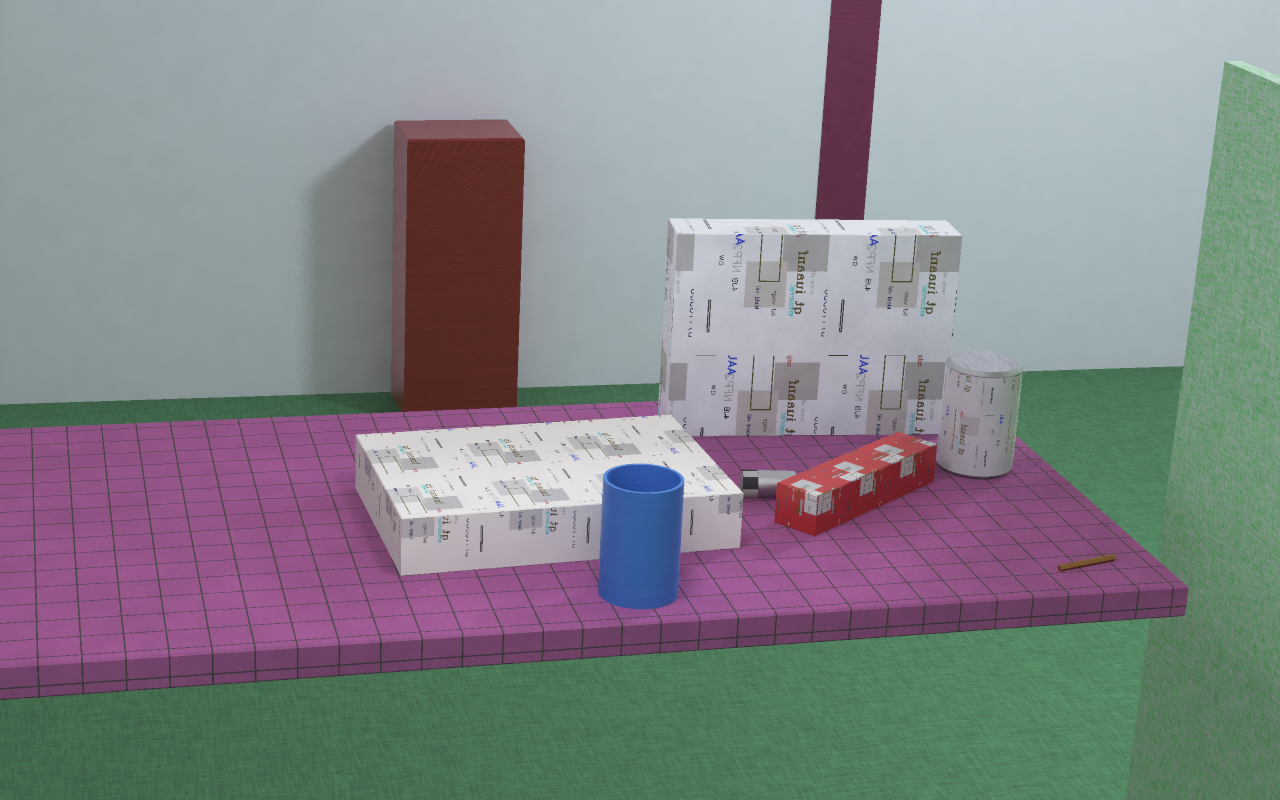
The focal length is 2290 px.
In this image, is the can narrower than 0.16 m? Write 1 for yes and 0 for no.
1
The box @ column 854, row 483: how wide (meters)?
0.06 m.
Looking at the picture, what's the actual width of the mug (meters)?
0.07 m.
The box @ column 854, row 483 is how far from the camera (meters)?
2.09 m.
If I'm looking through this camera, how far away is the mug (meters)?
1.88 m.
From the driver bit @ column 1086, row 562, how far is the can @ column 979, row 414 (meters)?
0.22 m.
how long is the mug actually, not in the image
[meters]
0.12 m.
